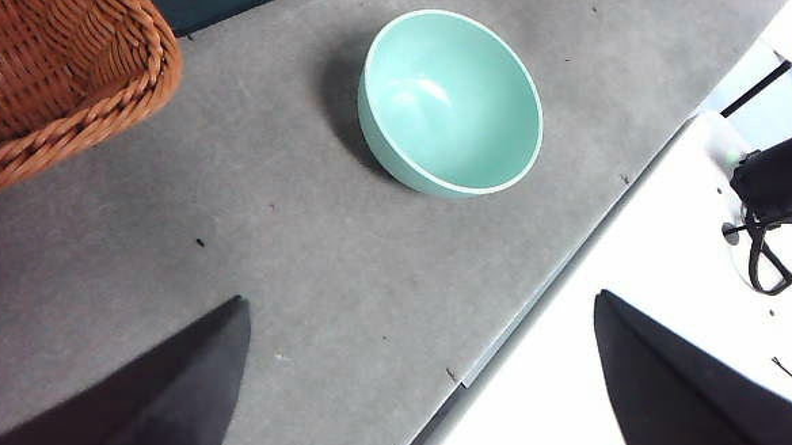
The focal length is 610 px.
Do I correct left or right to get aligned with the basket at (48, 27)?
For alignment with the basket at (48, 27), the direction of travel is left.
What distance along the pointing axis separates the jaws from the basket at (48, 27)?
The forward distance from the fingertips along the tool axis to the basket at (48, 27) is 20.7 cm.
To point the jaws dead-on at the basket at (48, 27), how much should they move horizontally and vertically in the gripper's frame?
In gripper coordinates, pointing the fingers straight at the basket at (48, 27) calls for a shift of 18.8 cm to the left and 2.6 cm up.
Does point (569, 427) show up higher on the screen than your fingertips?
No.
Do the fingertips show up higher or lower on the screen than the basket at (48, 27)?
The fingertips are lower in the camera image.
